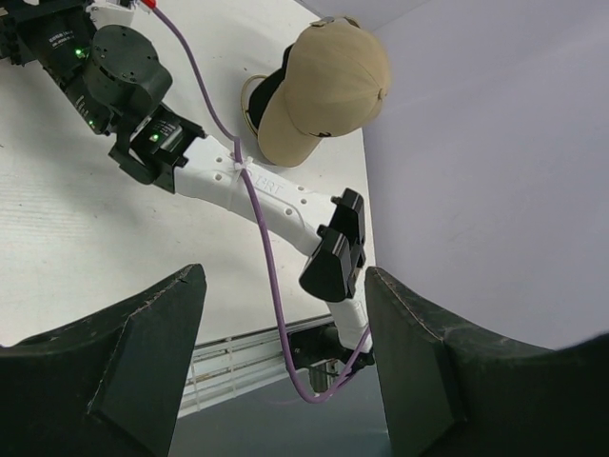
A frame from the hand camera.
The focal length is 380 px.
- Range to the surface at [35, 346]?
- Around 2.7in.
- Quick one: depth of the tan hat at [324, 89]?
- The camera is 21.6in from the tan hat at [324, 89].
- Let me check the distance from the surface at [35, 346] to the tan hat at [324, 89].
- approx 21.2in
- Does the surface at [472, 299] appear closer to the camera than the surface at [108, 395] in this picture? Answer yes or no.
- no
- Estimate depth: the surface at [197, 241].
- Maybe 23.1in.
